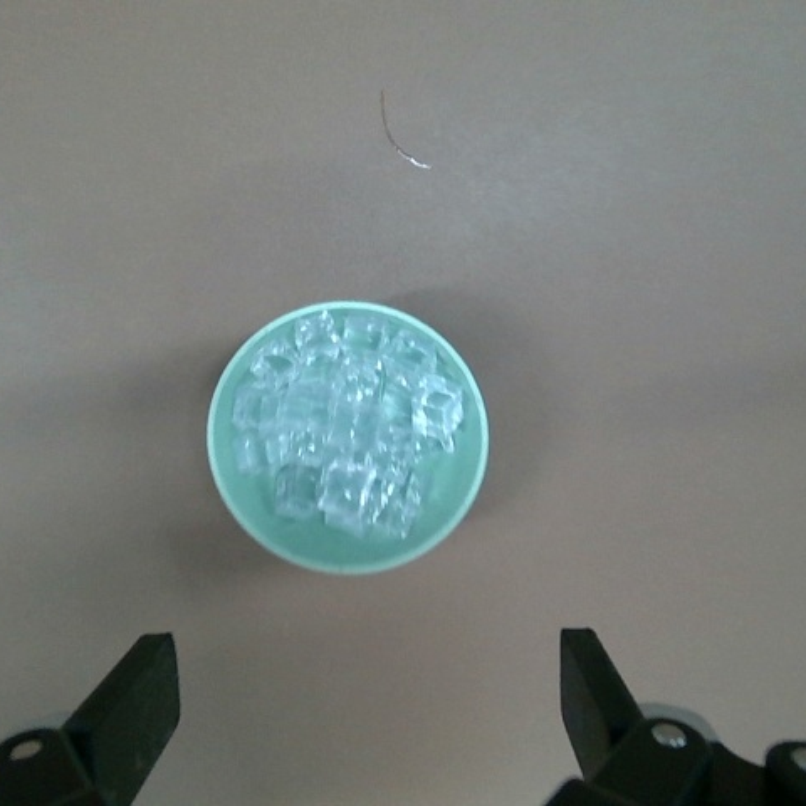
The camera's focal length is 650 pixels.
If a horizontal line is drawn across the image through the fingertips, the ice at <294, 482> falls above it.
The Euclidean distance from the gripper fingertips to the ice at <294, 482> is 0.175 m.
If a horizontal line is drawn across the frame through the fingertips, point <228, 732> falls below it.
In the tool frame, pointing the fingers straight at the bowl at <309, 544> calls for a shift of 0.040 m to the left and 0.031 m down.
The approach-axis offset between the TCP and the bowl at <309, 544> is 0.166 m.
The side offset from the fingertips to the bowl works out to 0.040 m to the left.
